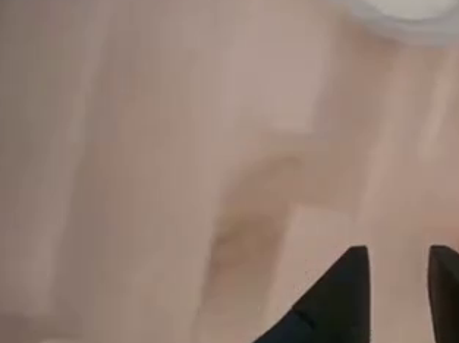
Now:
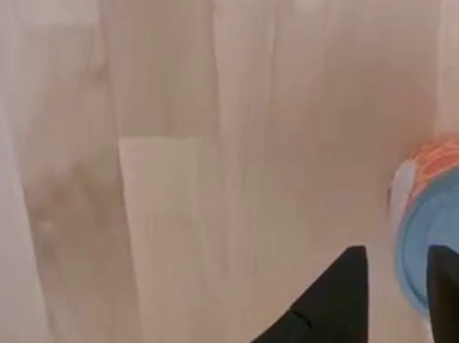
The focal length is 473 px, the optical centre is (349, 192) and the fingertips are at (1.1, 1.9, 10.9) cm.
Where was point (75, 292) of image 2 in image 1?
[222, 300]
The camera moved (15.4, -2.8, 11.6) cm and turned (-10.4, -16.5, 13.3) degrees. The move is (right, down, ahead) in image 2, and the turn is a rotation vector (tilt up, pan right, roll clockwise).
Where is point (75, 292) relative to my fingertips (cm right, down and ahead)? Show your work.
In image 1: (222, 300)
Lens distortion: small
With the camera's turn undone = (222, 300) rotated by (10.4, 16.5, -13.3) degrees = (379, 220)
Shift in x = 379 − 75 = 304 px
Pixels from centre = 379 − 349 = 30 px
Depth = (focal length × move right − pixels from centre × move ahead) ÷ shift = (473 × 15.4 − 30 × 11.6) ÷ 304 = (7284.2 − 348) ÷ 304 = 6936.2 ÷ 304 = 22.8 cm
Right of the camera ≈ -13.4 cm
Down from the camera ≈ 4.9 cm
Offset = (right, down, depth) − fingertips = (-13.4, 4.9, 22.8) − (1.1, 1.9, 10.9) = (-14.5, 3.0, 11.9) cm
If I closed now, would that point be between the fingertips? no
